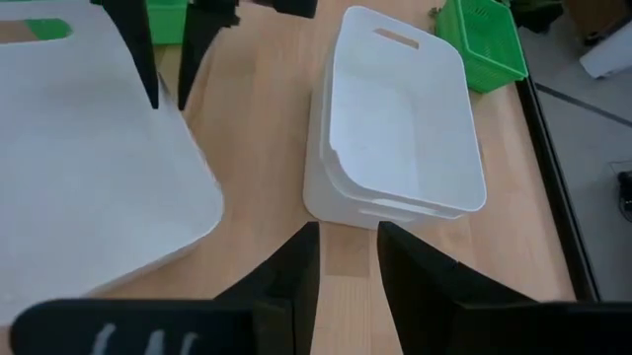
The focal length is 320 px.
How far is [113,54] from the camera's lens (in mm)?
256

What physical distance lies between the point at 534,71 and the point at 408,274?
2826 mm

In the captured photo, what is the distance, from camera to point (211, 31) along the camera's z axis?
0.20m

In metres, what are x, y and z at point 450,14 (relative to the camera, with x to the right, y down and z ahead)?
(0.196, -0.244, 0.468)

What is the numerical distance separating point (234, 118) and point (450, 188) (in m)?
0.22

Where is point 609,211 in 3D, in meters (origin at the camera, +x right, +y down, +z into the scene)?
(1.780, 0.191, 1.935)

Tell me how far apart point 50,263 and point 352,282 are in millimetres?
233

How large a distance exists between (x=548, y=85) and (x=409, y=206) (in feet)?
8.79

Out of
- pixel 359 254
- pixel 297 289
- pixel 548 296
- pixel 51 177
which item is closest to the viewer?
pixel 297 289

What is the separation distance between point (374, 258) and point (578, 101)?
2.84 metres

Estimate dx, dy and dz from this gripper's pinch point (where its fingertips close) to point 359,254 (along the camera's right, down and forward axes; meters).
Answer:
(0.032, 0.055, 0.207)

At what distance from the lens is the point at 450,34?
0.46 m

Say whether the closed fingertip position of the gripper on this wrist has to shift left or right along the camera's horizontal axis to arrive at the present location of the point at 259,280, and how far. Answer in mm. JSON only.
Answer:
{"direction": "left", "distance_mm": 22}

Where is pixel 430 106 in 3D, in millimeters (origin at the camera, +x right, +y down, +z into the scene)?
(128, -84, 363)

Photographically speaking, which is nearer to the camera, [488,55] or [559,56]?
[488,55]

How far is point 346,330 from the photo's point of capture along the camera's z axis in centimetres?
28.3

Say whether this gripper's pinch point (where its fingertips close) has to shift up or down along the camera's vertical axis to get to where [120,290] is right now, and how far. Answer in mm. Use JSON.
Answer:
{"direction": "down", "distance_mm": 63}

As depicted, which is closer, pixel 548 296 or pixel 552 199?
pixel 548 296

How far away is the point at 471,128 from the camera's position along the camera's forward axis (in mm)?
286

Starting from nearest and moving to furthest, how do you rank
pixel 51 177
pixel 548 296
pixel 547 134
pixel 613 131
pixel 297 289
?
pixel 297 289 < pixel 51 177 < pixel 548 296 < pixel 547 134 < pixel 613 131

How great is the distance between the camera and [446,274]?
0.223 feet

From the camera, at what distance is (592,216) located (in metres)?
1.85

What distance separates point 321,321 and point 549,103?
258.8 cm

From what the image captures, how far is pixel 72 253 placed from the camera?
220 millimetres

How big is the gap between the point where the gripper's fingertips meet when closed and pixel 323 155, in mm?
144

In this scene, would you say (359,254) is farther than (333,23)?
No

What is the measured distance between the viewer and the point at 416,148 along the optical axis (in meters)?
0.37
